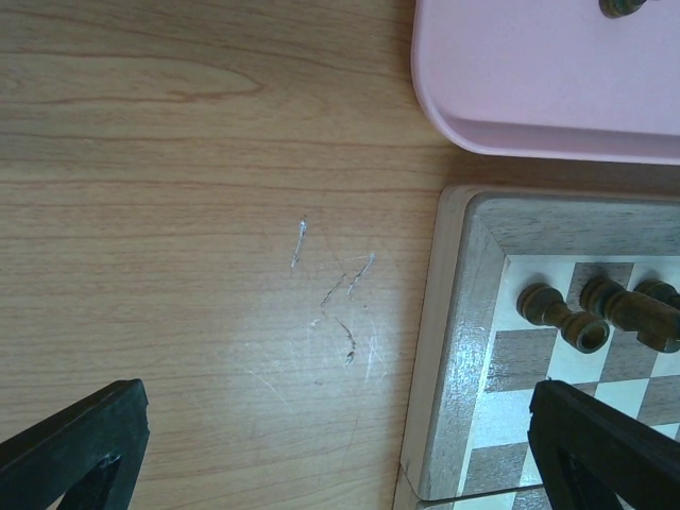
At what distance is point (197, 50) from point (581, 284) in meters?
0.17

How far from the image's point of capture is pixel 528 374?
0.18 meters

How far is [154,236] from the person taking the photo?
0.15 m

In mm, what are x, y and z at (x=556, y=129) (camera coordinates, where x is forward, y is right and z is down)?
(171, 92, -53)

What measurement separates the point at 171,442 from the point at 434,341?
12.2 cm

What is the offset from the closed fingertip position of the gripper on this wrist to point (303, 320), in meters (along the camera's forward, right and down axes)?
(0.081, -0.015, -0.008)

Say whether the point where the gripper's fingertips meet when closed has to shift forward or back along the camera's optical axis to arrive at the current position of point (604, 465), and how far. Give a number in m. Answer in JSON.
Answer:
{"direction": "back", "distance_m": 0.026}

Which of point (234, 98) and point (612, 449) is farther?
point (234, 98)

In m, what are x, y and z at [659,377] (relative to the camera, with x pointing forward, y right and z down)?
(0.202, 0.159, 0.059)

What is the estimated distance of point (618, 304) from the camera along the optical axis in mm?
159

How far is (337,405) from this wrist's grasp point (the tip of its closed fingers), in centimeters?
10.5

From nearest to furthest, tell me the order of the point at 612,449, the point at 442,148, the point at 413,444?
the point at 612,449, the point at 442,148, the point at 413,444

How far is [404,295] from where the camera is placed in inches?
7.24

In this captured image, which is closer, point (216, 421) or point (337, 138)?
point (337, 138)

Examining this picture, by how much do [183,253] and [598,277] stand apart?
16.9 cm

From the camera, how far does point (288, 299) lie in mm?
172

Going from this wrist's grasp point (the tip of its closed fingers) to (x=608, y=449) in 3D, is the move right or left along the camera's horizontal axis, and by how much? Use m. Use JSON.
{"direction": "right", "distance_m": 0.044}

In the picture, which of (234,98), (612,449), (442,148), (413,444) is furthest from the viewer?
(413,444)

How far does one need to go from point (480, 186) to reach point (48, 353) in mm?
179

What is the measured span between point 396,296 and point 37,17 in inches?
6.24

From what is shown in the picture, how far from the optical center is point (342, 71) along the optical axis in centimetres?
14.9

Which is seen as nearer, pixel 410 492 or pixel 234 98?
pixel 234 98

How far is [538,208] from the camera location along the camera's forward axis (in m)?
0.16

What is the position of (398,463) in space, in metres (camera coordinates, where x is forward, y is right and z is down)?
(0.214, 0.033, 0.107)

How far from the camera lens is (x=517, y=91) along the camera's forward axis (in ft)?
0.54

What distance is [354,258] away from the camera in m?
0.17
